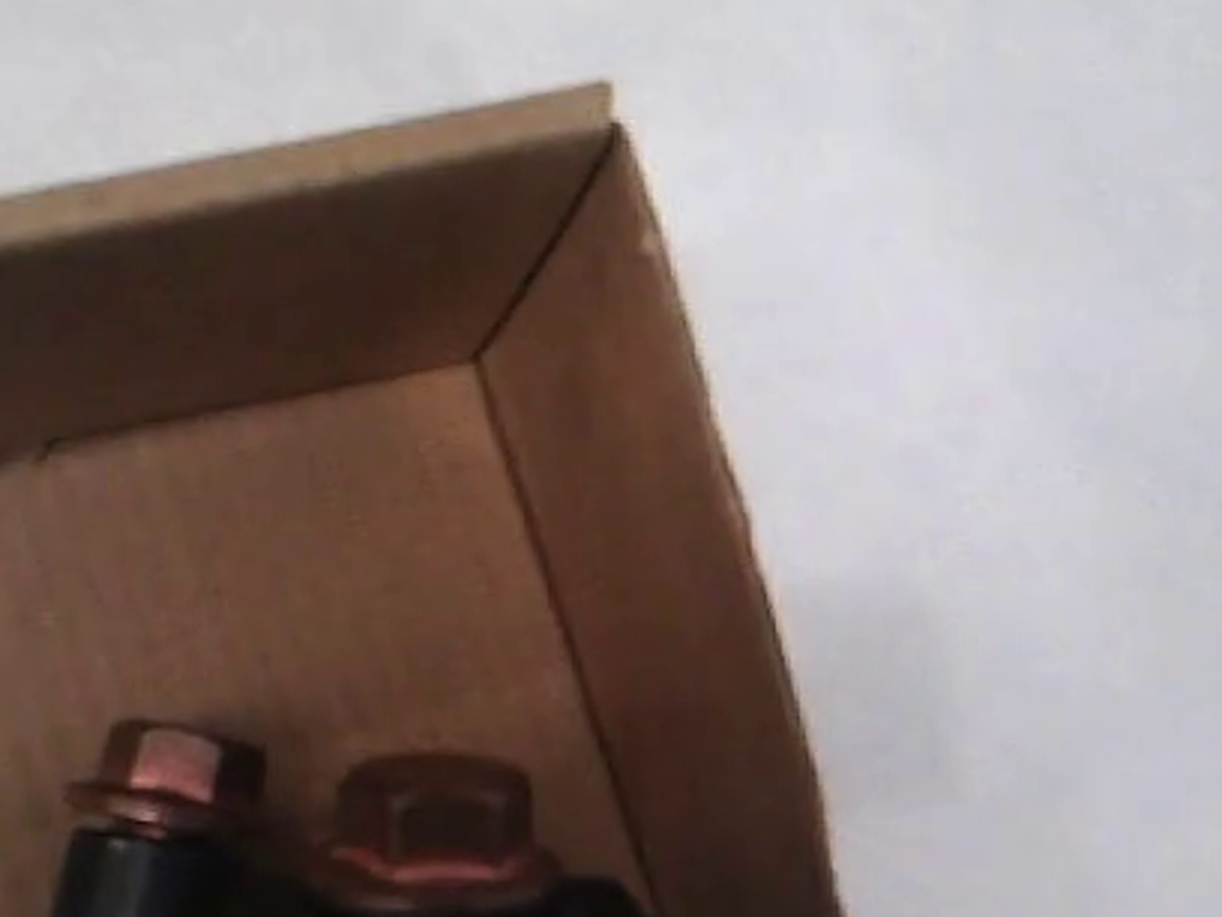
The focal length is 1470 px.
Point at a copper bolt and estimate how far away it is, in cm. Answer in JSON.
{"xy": [169, 777], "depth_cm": 13.9}
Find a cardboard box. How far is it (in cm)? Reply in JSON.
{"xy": [309, 448], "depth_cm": 16.9}
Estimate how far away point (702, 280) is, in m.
0.187
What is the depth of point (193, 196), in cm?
11.5
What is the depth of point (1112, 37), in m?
0.211
